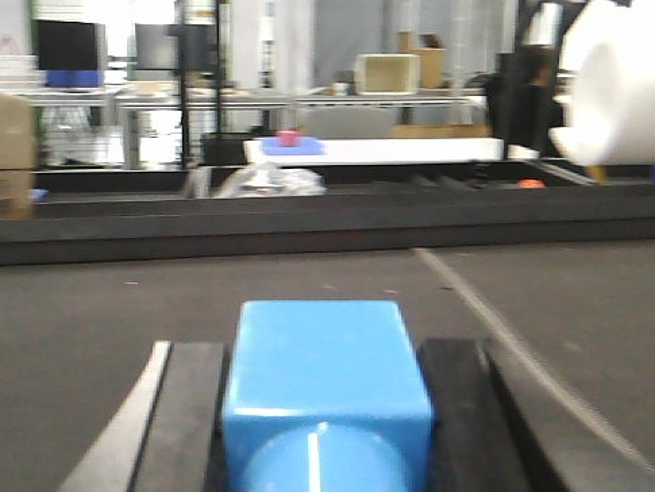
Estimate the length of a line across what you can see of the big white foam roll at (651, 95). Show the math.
Real size ≈ 29.9 cm
Opposite edges: (651, 35), (653, 162)
Apparent size = √((653 − 651)² + (162 − 35)²) = 127 px
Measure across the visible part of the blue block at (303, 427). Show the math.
Real size ≈ 2.7 cm
Opposite edges: (224, 427), (431, 427)
Apparent size = 431 − 224 = 207 px
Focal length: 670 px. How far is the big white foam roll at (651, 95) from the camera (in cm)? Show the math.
Distance from the camera = focal length × real size ÷ apparent size = 670 × 29.9 ÷ 127 = 157.7 cm
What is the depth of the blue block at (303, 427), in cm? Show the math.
Distance from the camera = focal length × real size ÷ apparent size = 670 × 2.7 ÷ 207 = 8.7 cm
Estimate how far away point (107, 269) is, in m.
1.06
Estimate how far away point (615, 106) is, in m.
1.58
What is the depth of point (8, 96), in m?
1.15
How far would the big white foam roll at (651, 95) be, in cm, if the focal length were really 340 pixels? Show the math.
Distance from the camera = focal length × real size ÷ apparent size = 340 × 29.9 ÷ 127 = 80.0 cm
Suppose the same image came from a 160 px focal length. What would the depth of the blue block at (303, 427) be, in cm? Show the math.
Distance from the camera = focal length × real size ÷ apparent size = 160 × 2.7 ÷ 207 = 2.1 cm
